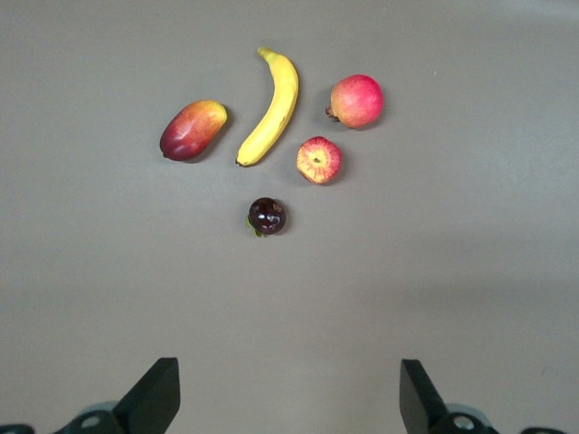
the apple left/right from fingers: Right: 19 millimeters.
vertical aim offset for the apple, gripper frame: Up: 141 millimeters.
fingertips to the apple along approach axis: 411 millimeters.
